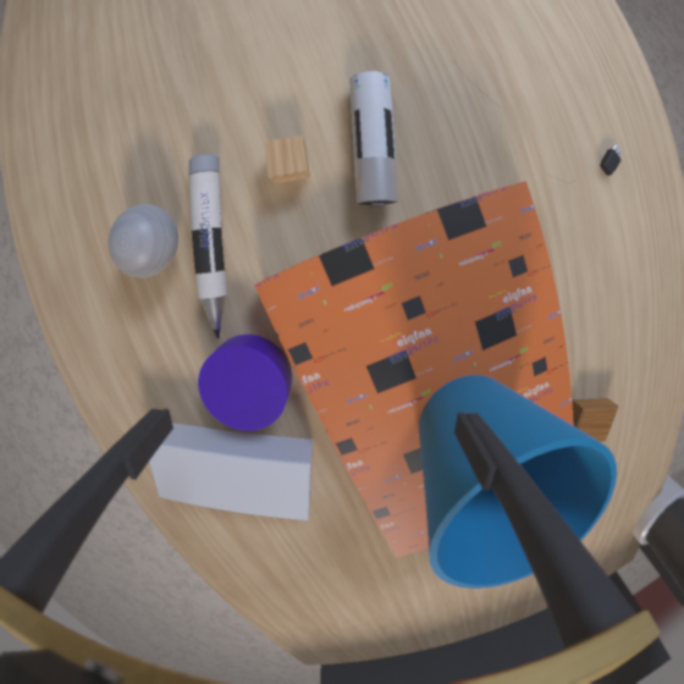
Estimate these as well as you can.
Is it the block at pixel [287, 159] or the book at pixel [420, 336] that's farther from the camera?
book
How far is the cup at pixel [483, 520] from where the picture was taken? (in mm)
145
Estimate how far from the lens the cylinder at pixel [246, 382] is. (in mm)
174
What is the depth value of the battery at pixel [373, 139]? (in mm)
140
Let me check the distance from the cup at pixel [483, 520] to the ball at pixel [143, 241]. (in mm)
218
which is deeper the marker at pixel [208, 236] or the box at pixel [236, 472]
box
